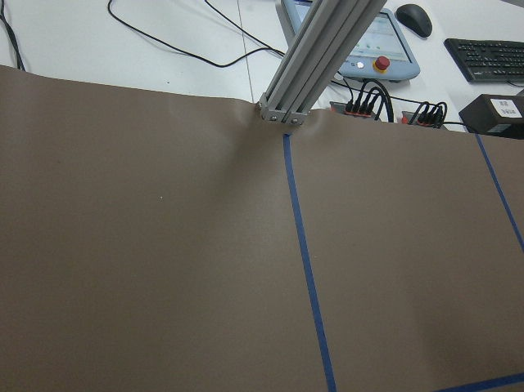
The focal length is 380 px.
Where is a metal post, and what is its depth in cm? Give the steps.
Pixel: (315, 58)
Edge pixels: (294, 38), (338, 69)
Span in pixels = √((338 - 294)² + (69 - 38)²) = 54 px
Actual span ≈ 6.7 cm
Distance from the camera = focal length · actual span / span in pixels = 380 · 6.7 / 54 = 47.1 cm
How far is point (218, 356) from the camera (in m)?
0.382
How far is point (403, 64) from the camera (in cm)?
84.8
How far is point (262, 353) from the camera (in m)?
0.398
